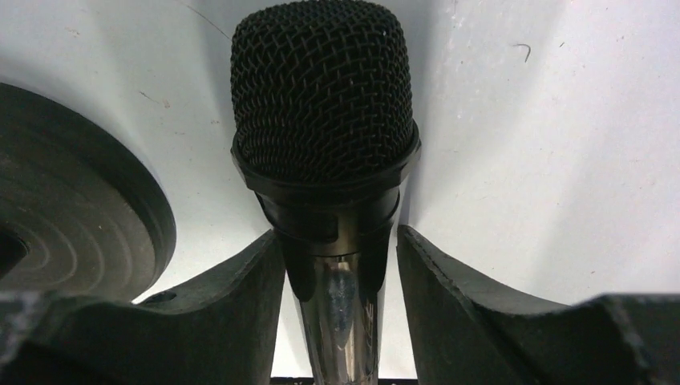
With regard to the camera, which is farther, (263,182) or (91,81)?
(91,81)

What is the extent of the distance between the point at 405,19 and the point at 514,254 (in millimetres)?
115

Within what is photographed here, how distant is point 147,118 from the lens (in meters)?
0.12

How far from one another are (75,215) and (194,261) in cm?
5.3

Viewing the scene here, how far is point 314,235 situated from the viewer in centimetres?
9.6

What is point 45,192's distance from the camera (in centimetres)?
11.7

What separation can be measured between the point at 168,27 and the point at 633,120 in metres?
0.15

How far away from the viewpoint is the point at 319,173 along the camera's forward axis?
0.08m

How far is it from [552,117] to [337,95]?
85 millimetres

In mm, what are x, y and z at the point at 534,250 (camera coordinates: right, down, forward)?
(87, 26, 156)

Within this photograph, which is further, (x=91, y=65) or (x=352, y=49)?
(x=91, y=65)

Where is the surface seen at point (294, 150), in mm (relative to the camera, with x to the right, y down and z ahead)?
(-11, -10, 79)

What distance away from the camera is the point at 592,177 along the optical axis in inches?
5.18

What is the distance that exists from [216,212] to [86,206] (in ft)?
0.15

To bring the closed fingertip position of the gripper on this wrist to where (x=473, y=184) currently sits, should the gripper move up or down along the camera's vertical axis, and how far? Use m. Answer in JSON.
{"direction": "up", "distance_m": 0.021}

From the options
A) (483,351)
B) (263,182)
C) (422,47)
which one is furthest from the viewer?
(422,47)

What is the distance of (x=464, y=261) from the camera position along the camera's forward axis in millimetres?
160

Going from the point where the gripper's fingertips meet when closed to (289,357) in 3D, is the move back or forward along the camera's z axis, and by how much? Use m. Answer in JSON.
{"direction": "forward", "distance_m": 0.066}

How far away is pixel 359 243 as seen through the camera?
0.10 metres

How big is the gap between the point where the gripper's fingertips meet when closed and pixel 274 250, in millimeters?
37

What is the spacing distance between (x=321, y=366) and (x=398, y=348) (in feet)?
0.25

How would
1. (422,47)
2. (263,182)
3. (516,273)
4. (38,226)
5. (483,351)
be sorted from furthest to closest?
(516,273), (38,226), (422,47), (263,182), (483,351)

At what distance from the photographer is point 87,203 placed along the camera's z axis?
121 mm

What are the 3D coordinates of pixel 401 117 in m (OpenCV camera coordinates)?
(0.014, -0.018, 0.082)

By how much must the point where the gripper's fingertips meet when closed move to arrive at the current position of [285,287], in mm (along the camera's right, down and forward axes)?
(-28, 30, 25)

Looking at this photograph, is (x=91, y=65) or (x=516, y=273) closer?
(x=91, y=65)

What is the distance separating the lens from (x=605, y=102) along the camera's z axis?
0.11 meters
